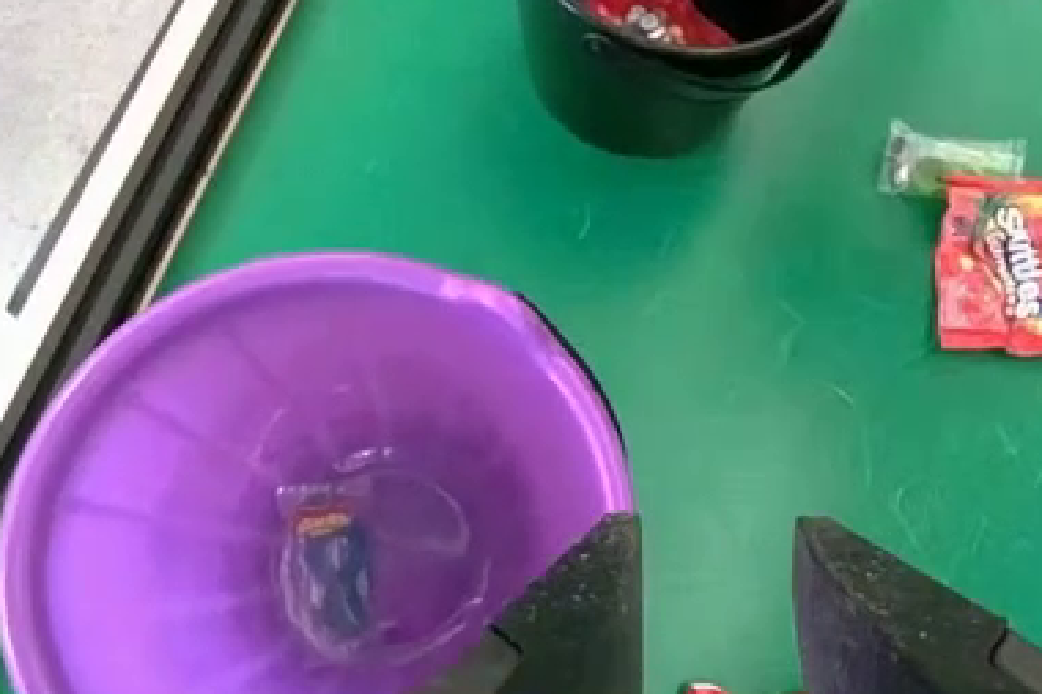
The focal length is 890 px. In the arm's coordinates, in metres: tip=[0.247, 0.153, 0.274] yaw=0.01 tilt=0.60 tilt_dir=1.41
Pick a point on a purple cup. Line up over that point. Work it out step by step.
Purple cup: pixel (278, 528)
Spot straight below the gripper: (589, 599)
Offset right in the picture ≈ -0.126 m
Offset up in the picture ≈ 0.026 m
Picture right, in the arm's axes = (cos(yaw), sin(yaw)) = (cos(0.01), sin(0.01)) = (1.000, 0.010)
Picture up, in the arm's axes = (-sin(yaw), cos(yaw)) = (-0.010, 1.000)
Move = offset right · picture right + offset up · picture up = -0.126 · (1.000, 0.010) + 0.026 · (-0.010, 1.000) = (-0.126, 0.025) m
Target = tip + move = (0.247, 0.153) + (-0.126, 0.025) = (0.121, 0.178) m
Length of the move = √((-0.126)² + 0.025²) = 0.128 m
Lined up before the move (within 0.02 m)? 0.128 ≥ 0.02, so no
